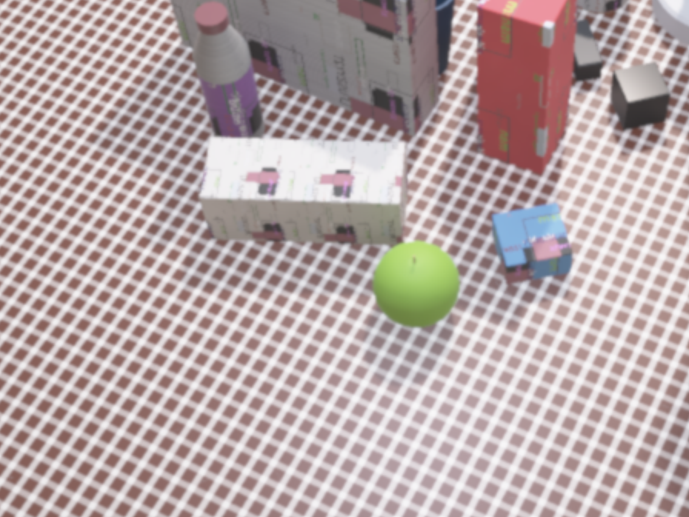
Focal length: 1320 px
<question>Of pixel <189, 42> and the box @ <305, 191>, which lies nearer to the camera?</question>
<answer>The box @ <305, 191></answer>
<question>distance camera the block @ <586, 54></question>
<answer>1.35 m</answer>
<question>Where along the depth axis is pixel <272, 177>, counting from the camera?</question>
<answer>1.24 m</answer>
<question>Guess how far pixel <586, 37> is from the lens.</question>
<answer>1.36 m</answer>
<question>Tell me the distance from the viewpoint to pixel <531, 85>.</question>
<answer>1.20 m</answer>
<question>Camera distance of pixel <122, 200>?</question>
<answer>1.33 m</answer>
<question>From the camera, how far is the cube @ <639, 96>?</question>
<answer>1.29 m</answer>
